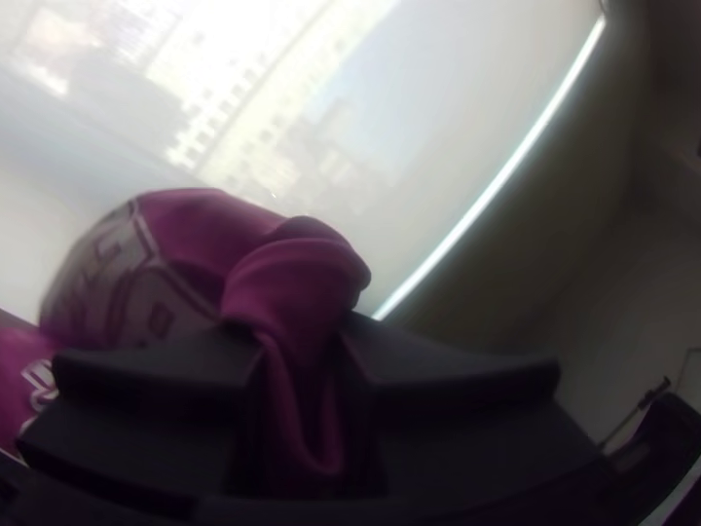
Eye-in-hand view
Estimate depth: the spot at pixel <324, 19>. Give it in centimeters. Tell me briefly.
Answer: Roughly 34.7cm.
Give me the range from the camera to the spot at pixel <170, 75>. Give it in centimeters. Tell me briefly.
Answer: About 31.1cm from the camera.
what depth is the spot at pixel <347, 34> at
Give it in centimeters. Tell me briefly.
Answer: 37.2cm.
Estimate, in the real 3D scene, the distance from the spot at pixel <329, 75> to the spot at pixel <347, 34>. Give it in centimeters. Tell me briefly.
Answer: roughly 6.4cm
Out of the spot at pixel <329, 75> and the spot at pixel <342, 205>, which one is the farther away? Answer in a sentence.
Answer: That's the spot at pixel <342, 205>.
